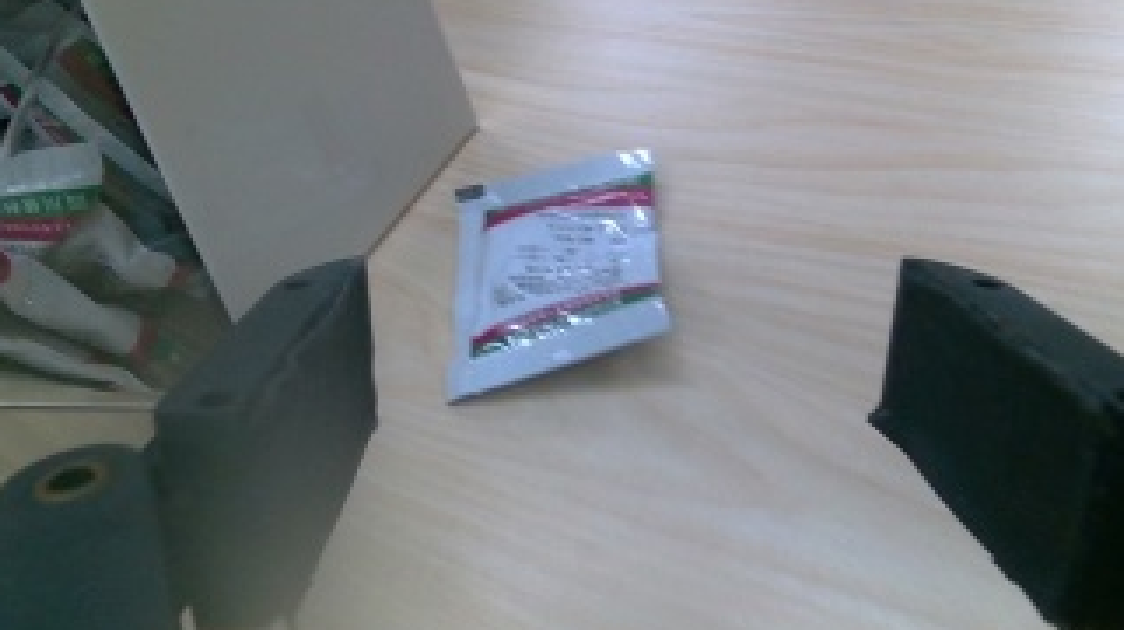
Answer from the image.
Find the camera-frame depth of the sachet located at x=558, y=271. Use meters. 0.235 m
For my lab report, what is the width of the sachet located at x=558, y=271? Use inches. 2.6 in
